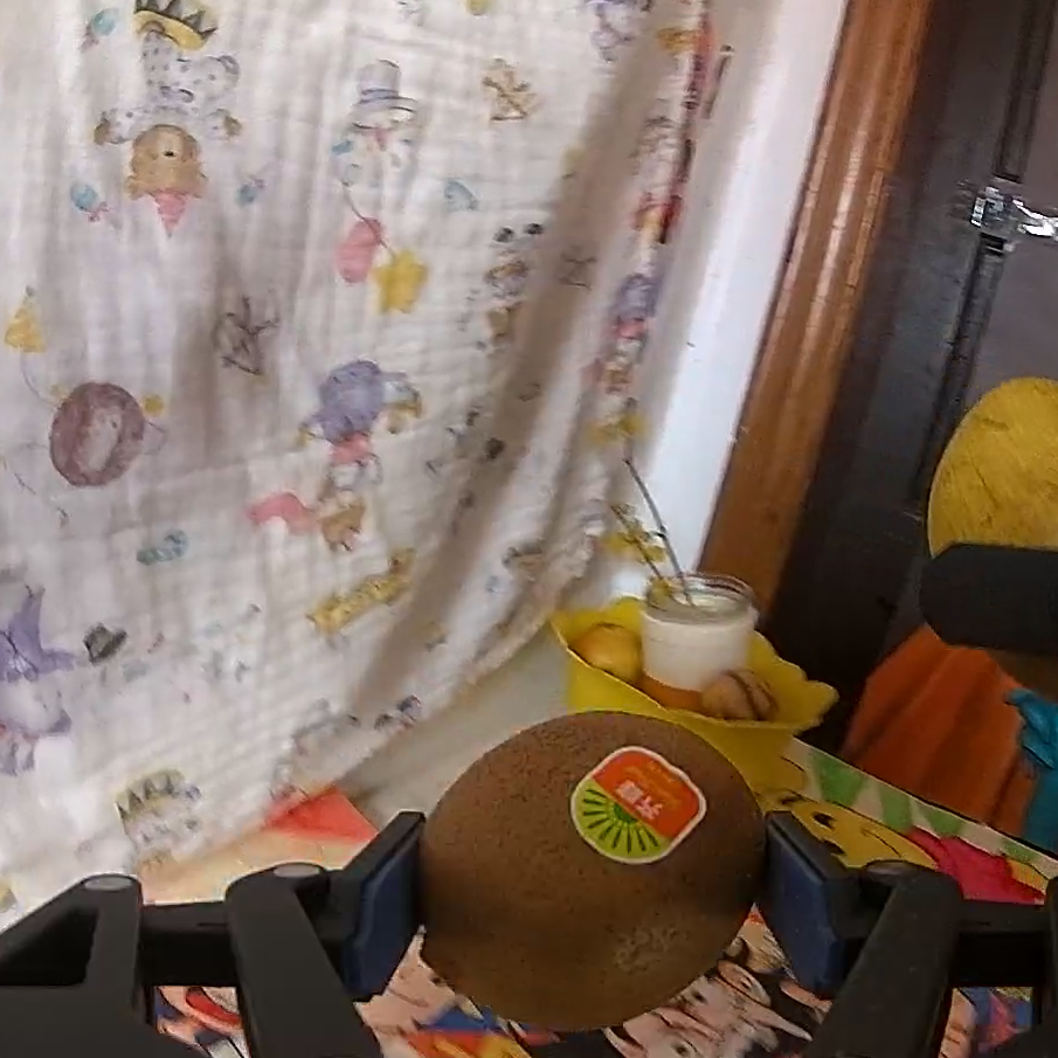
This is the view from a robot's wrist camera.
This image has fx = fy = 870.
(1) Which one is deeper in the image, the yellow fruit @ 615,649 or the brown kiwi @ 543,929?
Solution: yellow fruit
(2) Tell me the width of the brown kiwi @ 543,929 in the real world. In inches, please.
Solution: 2.0
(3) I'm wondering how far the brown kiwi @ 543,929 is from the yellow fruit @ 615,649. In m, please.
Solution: 0.524
